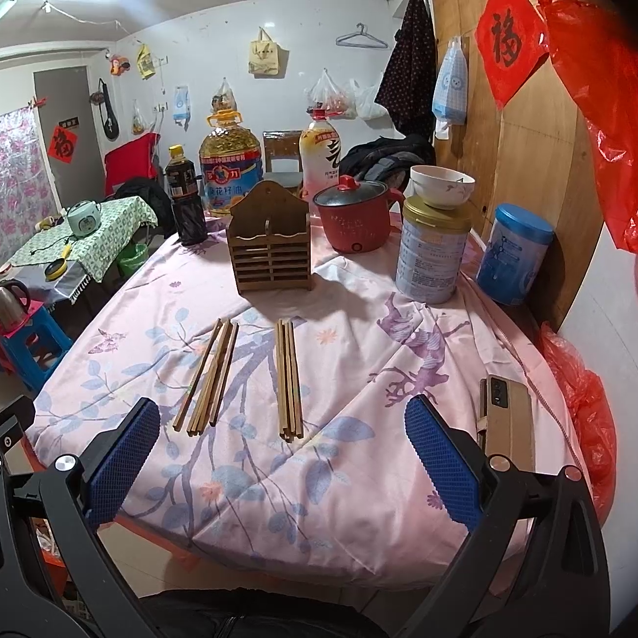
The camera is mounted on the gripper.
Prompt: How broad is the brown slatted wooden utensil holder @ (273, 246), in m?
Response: 0.142 m

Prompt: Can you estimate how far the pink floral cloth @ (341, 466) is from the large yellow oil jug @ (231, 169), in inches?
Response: 27.8 in

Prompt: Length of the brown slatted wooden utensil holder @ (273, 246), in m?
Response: 0.206 m

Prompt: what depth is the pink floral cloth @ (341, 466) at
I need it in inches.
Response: 12.1 in

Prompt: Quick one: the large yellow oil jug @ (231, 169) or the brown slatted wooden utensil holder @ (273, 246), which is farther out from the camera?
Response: the large yellow oil jug

